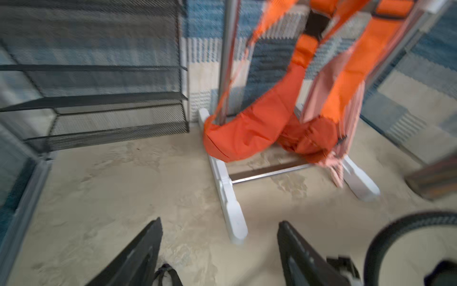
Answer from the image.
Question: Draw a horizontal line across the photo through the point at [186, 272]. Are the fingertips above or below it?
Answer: Above.

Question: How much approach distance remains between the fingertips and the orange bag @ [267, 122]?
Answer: Approximately 29.8 cm.

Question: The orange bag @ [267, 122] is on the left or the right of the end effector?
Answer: Right.

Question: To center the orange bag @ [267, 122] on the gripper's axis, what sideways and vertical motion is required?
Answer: 11.2 cm right and 5.3 cm down.

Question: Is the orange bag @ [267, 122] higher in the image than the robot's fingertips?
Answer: Yes.

